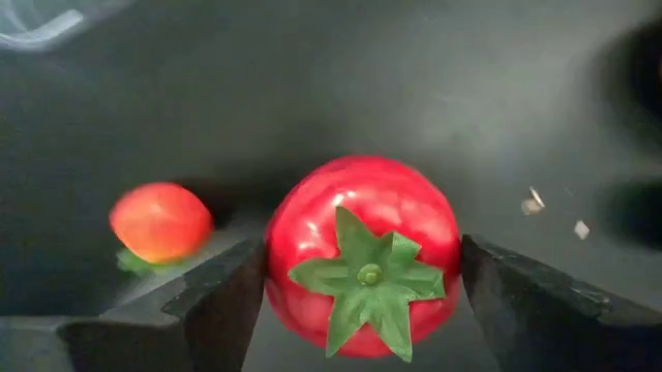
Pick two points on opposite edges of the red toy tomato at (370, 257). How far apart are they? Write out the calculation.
Actual span ≈ 5.7 cm
Opposite edges: (269, 255), (459, 260)
Span in pixels = √((459 - 269)² + (260 - 255)²) = 190 px
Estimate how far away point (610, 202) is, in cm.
16.3
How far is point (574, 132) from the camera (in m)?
0.16
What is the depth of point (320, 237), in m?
0.09
